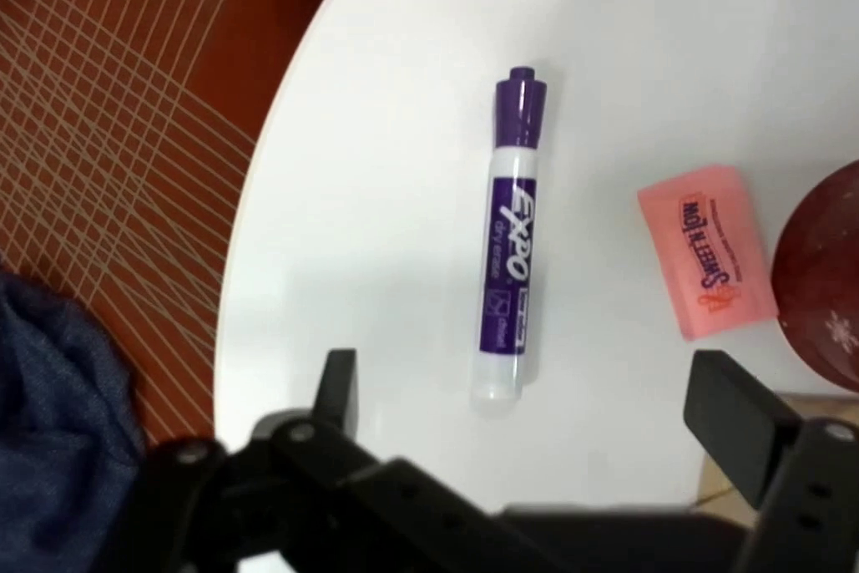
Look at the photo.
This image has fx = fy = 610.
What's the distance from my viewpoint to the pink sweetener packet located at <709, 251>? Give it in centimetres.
22.0 centimetres

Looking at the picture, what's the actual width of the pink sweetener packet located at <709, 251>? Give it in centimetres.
3.6 centimetres

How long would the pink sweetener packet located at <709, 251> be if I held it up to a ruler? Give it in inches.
2.4 inches

